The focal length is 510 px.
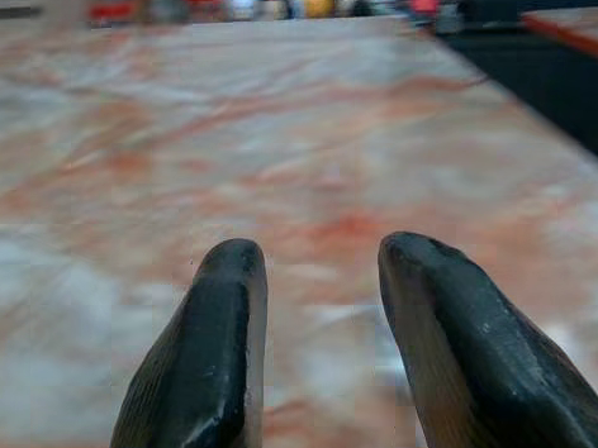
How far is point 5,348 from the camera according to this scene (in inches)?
8.11

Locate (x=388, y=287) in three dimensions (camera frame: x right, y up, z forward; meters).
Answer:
(0.018, -0.013, 0.104)

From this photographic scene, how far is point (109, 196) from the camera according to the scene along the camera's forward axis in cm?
31.7

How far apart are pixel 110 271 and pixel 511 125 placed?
0.315 m

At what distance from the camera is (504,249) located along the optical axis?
26.2 centimetres

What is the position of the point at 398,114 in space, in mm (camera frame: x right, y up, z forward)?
(82, 92, 431)

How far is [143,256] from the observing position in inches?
10.29

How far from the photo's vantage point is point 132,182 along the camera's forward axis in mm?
332

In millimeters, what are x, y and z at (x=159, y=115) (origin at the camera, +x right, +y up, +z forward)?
(-123, 94, 441)

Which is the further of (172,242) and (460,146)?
(460,146)

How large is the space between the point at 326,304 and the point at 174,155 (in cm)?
19.4

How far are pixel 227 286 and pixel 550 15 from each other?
3.001 feet

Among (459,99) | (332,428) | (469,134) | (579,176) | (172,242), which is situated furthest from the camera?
(459,99)

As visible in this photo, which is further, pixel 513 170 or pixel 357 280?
pixel 513 170

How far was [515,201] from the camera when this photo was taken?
0.993 ft

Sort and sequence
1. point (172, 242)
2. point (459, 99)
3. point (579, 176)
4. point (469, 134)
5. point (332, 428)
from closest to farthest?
point (332, 428), point (172, 242), point (579, 176), point (469, 134), point (459, 99)

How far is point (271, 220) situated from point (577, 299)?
15.1cm

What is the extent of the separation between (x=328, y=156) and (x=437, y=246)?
0.274 meters

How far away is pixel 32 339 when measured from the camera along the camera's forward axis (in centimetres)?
21.0

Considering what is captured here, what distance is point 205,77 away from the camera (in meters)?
0.538

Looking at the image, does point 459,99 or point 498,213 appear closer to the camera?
point 498,213

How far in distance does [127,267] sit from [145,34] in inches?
24.21

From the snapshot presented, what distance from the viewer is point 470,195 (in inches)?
12.17
